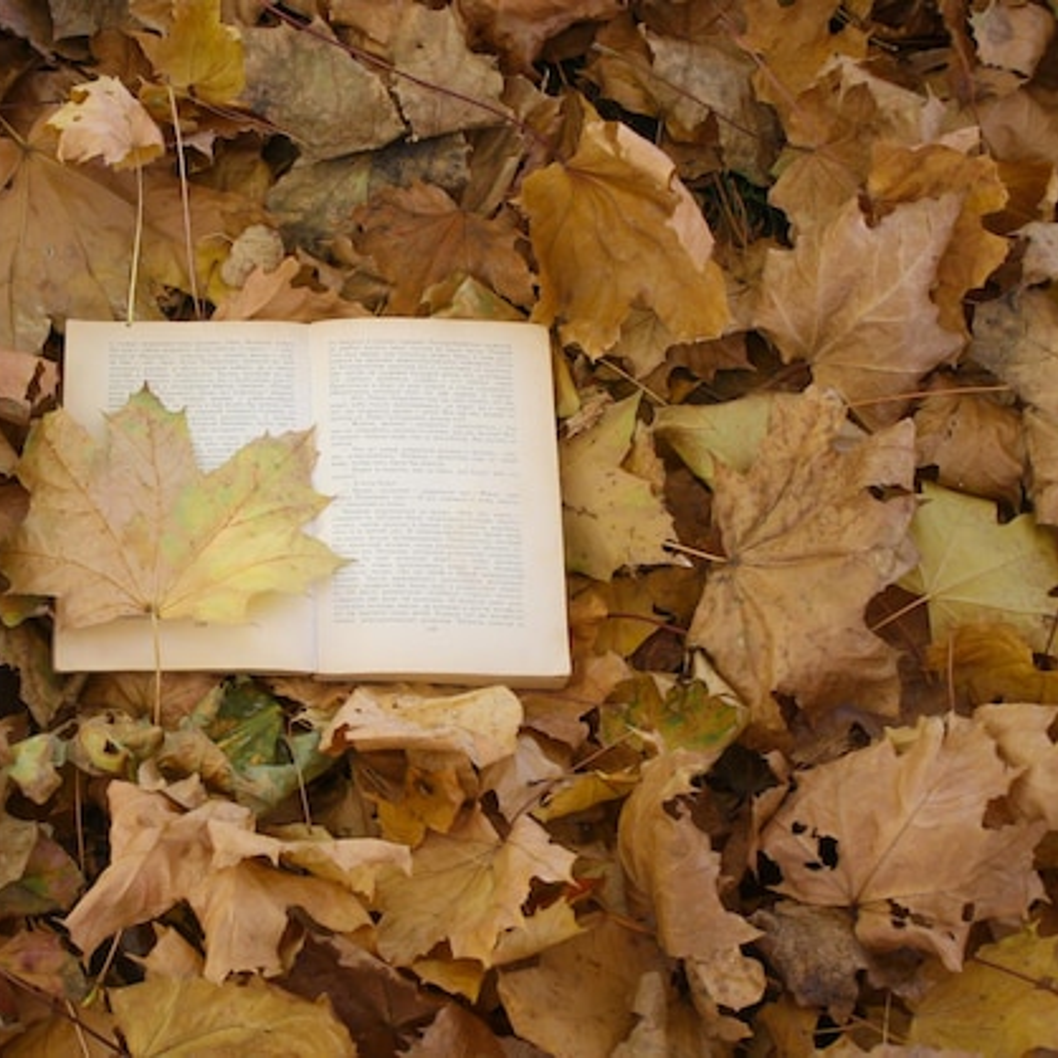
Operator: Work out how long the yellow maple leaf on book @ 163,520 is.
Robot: 15.7 centimetres
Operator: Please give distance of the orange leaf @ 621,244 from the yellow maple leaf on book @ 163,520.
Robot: 27.4 centimetres
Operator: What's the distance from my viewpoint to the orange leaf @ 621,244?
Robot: 115.7 centimetres
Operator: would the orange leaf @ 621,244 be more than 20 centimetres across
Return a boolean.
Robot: False
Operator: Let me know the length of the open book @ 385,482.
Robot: 27.6 centimetres
